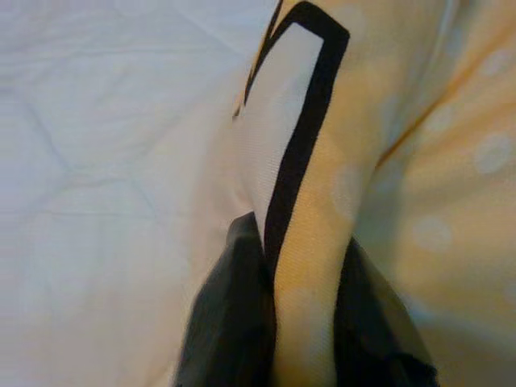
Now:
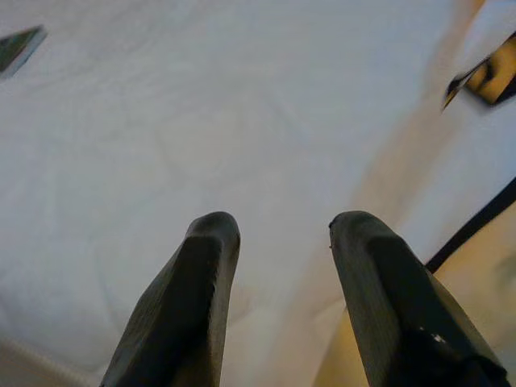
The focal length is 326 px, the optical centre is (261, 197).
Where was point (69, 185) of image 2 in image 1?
out of view
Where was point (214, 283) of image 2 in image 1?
on the gripper
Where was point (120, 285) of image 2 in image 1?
out of view
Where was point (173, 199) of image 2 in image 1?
out of view
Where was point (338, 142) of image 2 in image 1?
[128, 153]
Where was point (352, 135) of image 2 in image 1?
[146, 138]
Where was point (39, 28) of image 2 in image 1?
out of view
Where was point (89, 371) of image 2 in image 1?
out of view
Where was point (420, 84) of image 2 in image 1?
[229, 47]
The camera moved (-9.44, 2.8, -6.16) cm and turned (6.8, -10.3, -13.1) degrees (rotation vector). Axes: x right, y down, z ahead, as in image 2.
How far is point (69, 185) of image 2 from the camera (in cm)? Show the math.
Same point in image 1: out of view, so can't triangulate
Depth ~ 31.6 cm
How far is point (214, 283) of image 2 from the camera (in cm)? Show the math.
Same point in image 1: it moves with the camera, so can't triangulate
Depth ~ 6.4 cm
